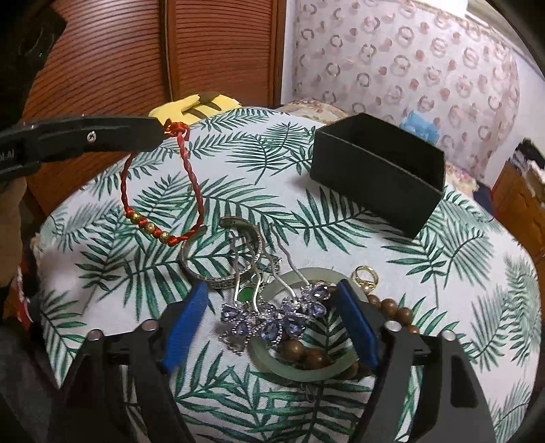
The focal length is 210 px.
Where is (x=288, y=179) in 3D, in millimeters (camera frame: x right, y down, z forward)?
(18, -53, 216)

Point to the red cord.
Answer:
(190, 177)

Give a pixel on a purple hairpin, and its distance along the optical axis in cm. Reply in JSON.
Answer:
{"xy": [269, 319], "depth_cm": 10.3}

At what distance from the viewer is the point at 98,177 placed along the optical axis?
0.763 ft

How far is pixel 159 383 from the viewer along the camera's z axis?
44mm

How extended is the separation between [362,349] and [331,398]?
52 mm

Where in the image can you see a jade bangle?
(299, 372)

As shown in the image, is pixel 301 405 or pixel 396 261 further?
pixel 396 261

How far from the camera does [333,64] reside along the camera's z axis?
1488 millimetres

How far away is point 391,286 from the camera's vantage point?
135 mm

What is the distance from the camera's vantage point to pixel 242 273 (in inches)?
5.60

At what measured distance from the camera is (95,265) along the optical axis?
13.9cm

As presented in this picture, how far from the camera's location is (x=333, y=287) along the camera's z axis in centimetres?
11.6

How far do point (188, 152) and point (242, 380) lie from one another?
0.271 m

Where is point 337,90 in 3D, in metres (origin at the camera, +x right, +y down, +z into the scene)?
(0.654, -1.373, 1.664)

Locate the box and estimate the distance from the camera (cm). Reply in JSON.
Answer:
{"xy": [375, 177], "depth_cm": 16.2}

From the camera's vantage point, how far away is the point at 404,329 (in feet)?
0.212

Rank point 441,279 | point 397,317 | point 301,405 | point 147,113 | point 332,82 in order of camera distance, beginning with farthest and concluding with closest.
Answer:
1. point 332,82
2. point 147,113
3. point 441,279
4. point 397,317
5. point 301,405

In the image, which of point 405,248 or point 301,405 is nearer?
point 301,405

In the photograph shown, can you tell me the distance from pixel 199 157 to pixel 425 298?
289mm

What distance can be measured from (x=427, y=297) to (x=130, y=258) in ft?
0.807
